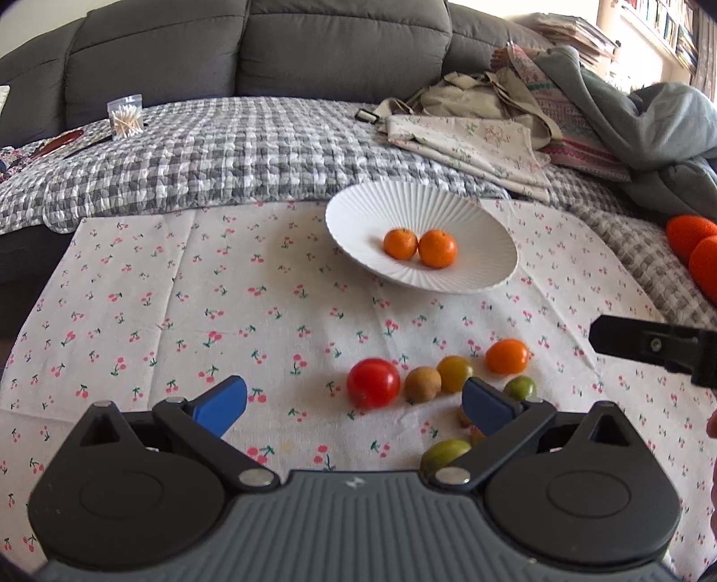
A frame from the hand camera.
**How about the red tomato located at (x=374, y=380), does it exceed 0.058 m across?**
No.

